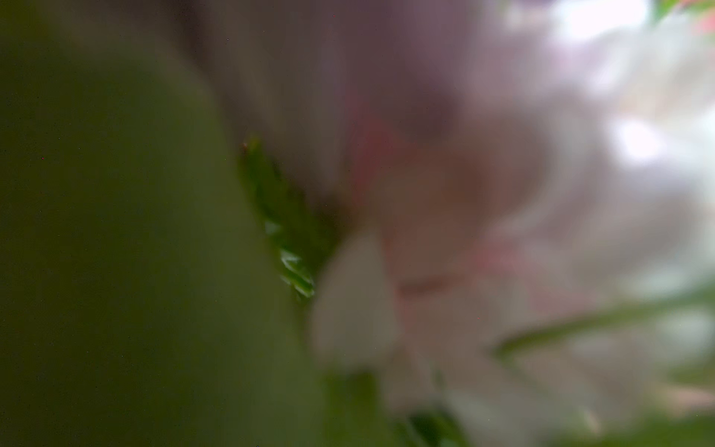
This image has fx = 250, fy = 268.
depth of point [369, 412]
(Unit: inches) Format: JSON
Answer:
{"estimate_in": 2.5}
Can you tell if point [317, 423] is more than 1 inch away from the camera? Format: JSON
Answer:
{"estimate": true}
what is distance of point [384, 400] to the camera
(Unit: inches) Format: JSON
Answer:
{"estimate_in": 2.8}
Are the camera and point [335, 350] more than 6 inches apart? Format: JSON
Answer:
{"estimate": false}
